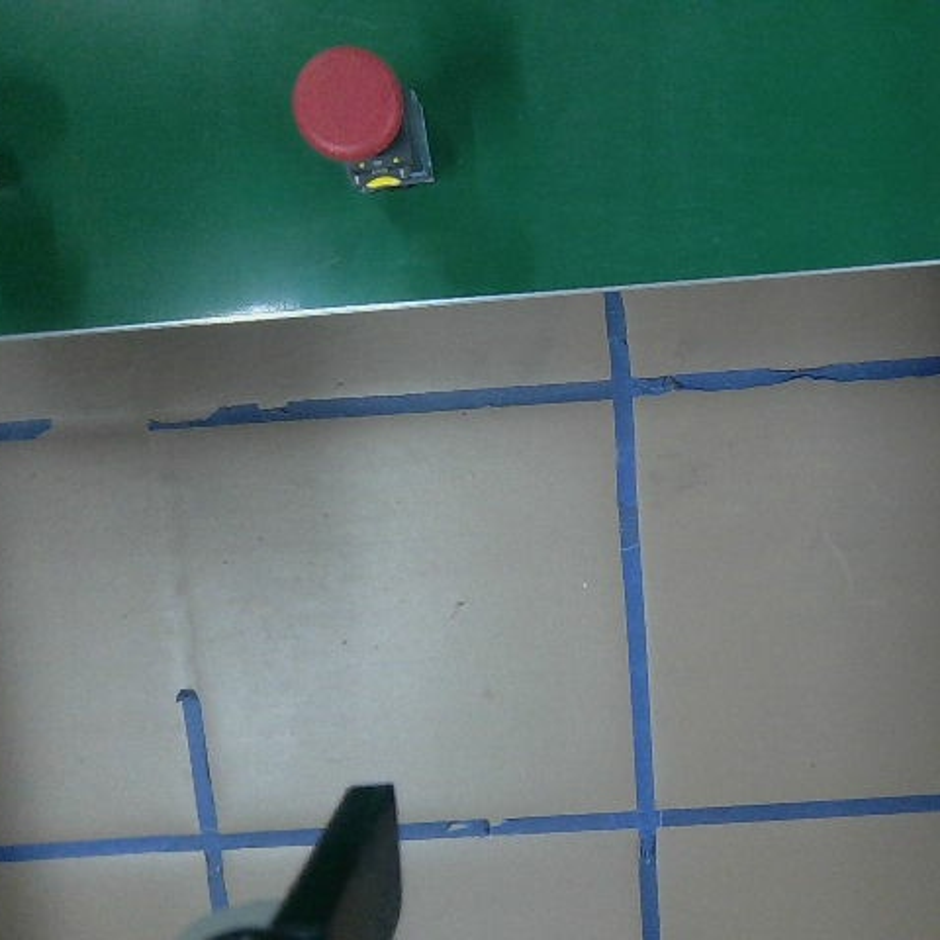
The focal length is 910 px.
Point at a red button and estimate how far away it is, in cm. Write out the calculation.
Location: (347, 93)
Opposite edges: (347, 47), (347, 161)
Apparent size = 161 - 47 = 114 px
Physical size ≈ 3.9 cm
Depth = focal length * physical size / apparent size = 910 * 3.9 / 114 = 31.1 cm
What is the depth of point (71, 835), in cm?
51.5
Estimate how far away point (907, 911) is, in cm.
51.6
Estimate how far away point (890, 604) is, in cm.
49.0
